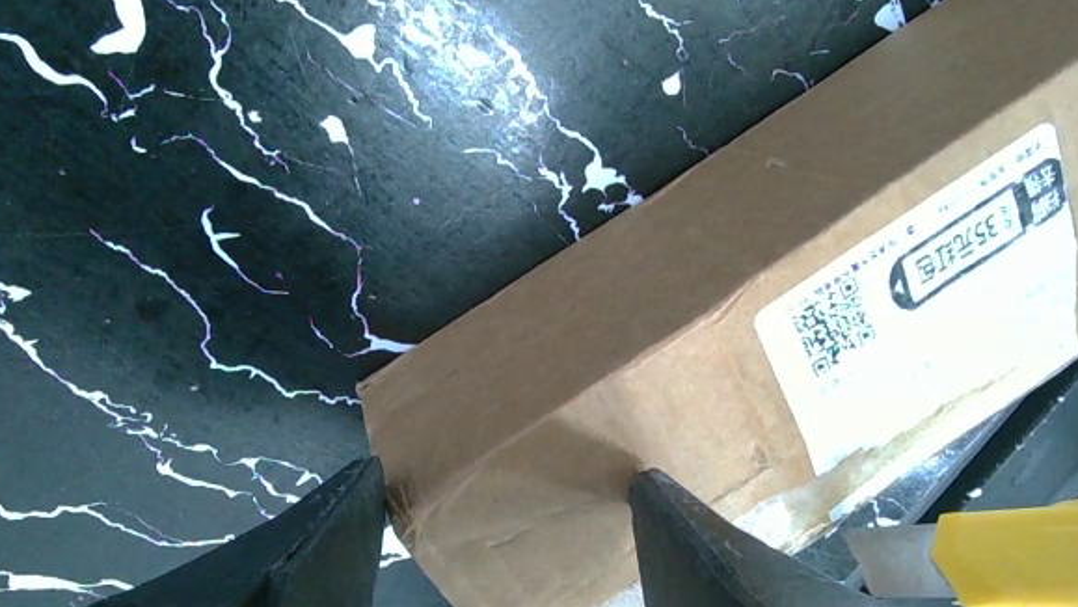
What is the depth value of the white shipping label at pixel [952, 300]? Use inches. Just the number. 6.2
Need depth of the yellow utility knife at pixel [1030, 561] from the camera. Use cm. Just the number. 14.2
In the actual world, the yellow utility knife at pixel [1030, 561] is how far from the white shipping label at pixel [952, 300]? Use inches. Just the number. 2.2
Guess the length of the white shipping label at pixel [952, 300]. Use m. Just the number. 0.076
